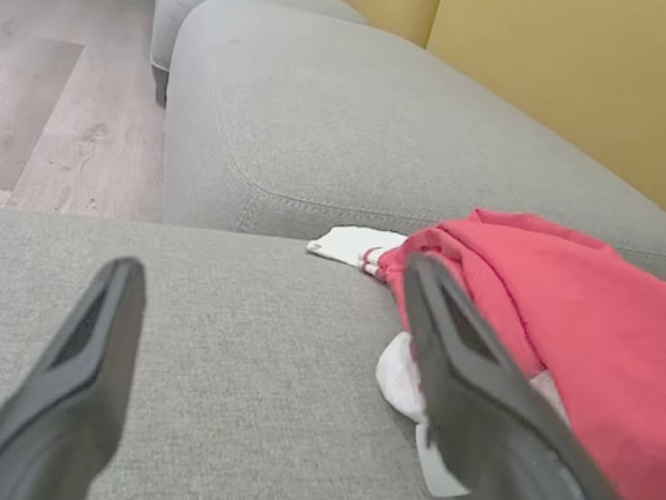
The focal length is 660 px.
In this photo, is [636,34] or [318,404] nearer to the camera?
[318,404]

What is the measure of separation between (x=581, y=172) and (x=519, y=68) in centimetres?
47.1

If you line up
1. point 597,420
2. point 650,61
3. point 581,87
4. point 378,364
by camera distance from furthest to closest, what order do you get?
point 581,87
point 650,61
point 378,364
point 597,420

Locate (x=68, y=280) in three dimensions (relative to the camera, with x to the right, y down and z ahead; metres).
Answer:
(-0.128, 0.015, 0.309)

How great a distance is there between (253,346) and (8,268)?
12.7 centimetres

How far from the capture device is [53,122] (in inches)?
57.21

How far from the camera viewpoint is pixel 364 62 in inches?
41.12

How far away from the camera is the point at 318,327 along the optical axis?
322 millimetres

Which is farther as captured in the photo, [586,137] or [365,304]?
[586,137]

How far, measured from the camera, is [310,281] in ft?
1.198

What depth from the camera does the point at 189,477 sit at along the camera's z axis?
220mm

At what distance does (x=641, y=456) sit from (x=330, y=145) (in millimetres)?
488

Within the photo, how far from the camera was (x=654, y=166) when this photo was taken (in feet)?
2.954

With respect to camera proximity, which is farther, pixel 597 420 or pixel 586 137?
pixel 586 137

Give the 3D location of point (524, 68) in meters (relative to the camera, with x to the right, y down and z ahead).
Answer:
(0.346, -0.331, 1.221)

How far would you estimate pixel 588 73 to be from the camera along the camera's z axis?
105.3cm

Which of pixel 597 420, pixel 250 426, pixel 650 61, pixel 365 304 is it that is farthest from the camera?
pixel 650 61

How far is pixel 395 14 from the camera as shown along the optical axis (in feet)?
5.834

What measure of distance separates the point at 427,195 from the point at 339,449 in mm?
422

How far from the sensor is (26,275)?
304mm

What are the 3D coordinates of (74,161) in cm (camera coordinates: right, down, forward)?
(-52.5, -18.0, 129.4)

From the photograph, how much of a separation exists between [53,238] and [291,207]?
27.1 centimetres

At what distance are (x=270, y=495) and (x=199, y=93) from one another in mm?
731
